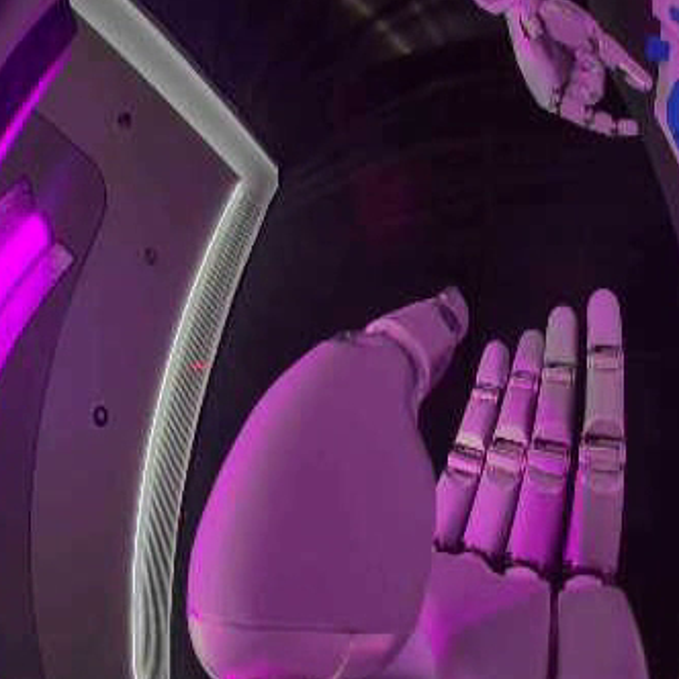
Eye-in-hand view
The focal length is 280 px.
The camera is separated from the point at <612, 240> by 41 centimetres.
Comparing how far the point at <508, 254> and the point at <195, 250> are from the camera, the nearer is the point at <508, 254>.
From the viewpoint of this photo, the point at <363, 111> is 118 centimetres away.
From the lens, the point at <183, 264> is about 127 centimetres away.
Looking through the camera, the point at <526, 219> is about 57 centimetres away.
